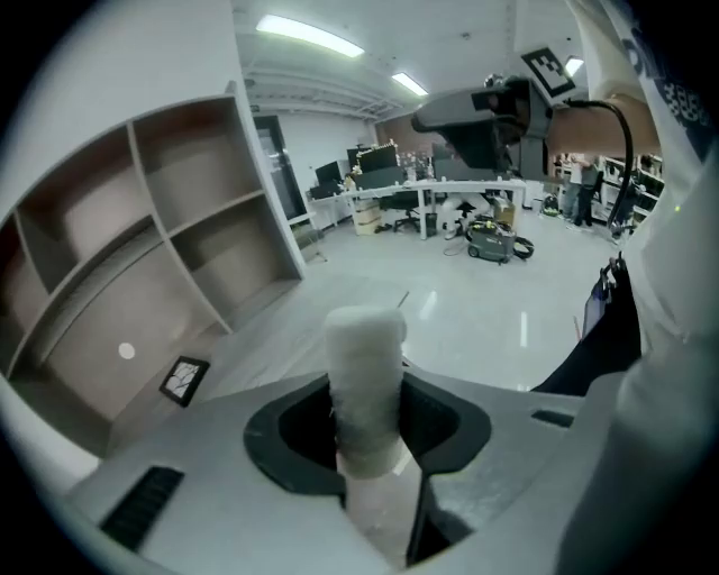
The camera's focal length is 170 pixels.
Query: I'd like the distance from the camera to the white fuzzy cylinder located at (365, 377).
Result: The depth is 3.0 in.
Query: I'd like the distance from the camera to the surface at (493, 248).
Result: The depth is 53.9 in.
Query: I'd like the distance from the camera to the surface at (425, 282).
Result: The depth is 59.8 in.
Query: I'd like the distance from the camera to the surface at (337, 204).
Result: The depth is 158.5 in.
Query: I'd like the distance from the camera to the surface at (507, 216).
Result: The depth is 52.2 in.
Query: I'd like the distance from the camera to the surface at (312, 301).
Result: The depth is 15.7 in.
